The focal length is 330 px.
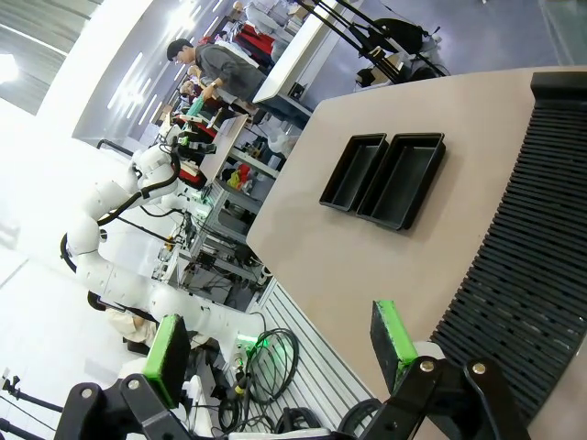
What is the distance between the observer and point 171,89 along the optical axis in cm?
715.6

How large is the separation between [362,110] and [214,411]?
1.139 m

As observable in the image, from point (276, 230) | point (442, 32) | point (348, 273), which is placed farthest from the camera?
point (442, 32)

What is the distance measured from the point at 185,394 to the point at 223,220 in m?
2.139

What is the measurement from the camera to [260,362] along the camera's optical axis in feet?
3.353

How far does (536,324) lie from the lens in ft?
0.903

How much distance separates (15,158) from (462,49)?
5.001 m

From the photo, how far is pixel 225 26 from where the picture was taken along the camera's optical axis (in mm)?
6330

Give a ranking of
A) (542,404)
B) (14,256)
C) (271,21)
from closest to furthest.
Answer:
(542,404), (14,256), (271,21)

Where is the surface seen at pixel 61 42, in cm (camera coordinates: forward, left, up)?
(297.8, 293.6, 233.2)

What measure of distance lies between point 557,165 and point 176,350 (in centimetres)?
44.0

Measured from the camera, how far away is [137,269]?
8.845ft

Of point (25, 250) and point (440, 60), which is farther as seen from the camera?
point (25, 250)

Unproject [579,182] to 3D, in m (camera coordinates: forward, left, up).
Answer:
(0.283, -0.331, 0.052)

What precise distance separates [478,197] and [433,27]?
2896mm

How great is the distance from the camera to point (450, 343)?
36.0cm

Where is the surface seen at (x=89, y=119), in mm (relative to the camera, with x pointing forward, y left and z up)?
(3877, 2882, 1514)

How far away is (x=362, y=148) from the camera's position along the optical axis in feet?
2.556

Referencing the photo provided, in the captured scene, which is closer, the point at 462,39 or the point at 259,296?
the point at 462,39

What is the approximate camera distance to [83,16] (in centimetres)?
296.1

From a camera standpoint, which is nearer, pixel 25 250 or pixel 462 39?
pixel 462 39

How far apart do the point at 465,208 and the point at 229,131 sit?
8.124 ft

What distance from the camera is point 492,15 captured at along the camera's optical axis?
72.49 inches
